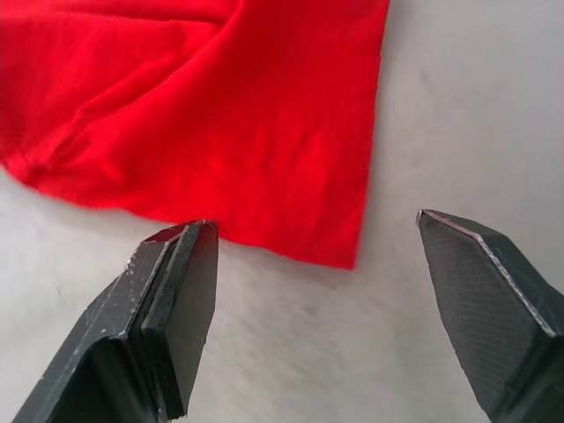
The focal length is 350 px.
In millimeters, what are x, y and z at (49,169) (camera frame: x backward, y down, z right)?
(-135, -16, -91)

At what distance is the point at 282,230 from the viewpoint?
12.7 centimetres

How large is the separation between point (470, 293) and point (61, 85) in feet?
0.545

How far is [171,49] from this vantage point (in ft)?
0.475

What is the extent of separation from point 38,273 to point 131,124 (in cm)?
7.0

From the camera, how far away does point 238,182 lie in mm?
132

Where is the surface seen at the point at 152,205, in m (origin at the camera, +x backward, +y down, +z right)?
(-0.132, -0.002, -0.050)

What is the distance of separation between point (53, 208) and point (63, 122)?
1.42 inches

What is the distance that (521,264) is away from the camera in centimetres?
6.5

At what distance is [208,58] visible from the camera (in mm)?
135

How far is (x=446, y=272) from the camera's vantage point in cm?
8.5

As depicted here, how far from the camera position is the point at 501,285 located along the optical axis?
6.4 centimetres

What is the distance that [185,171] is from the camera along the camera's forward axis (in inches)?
5.24

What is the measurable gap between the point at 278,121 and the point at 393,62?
53 millimetres

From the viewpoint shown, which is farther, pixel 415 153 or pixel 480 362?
pixel 415 153

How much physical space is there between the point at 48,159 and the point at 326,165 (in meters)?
0.108

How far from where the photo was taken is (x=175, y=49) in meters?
0.145

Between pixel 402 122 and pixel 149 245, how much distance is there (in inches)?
4.31

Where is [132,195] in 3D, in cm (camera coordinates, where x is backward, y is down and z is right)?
(-13.3, -0.6, -5.7)
